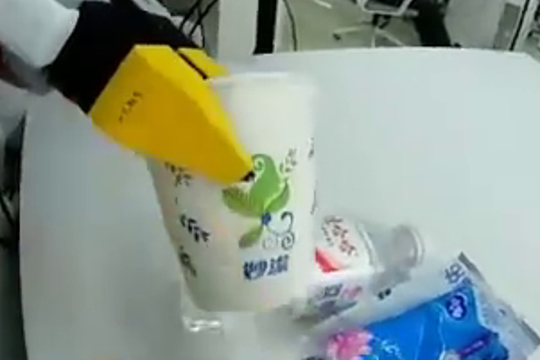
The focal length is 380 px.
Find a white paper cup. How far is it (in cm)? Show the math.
Position in the image: (239, 237)
Endpoints: (156, 192), (314, 192)
Size in the image = 314 - 156 = 158 px
True size ~ 5.3 cm
Depth = focal length * true size / size in the image = 380 * 5.3 / 158 = 12.7 cm
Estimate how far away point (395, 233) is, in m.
0.245
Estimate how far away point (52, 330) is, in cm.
22.3
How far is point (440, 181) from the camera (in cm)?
33.8
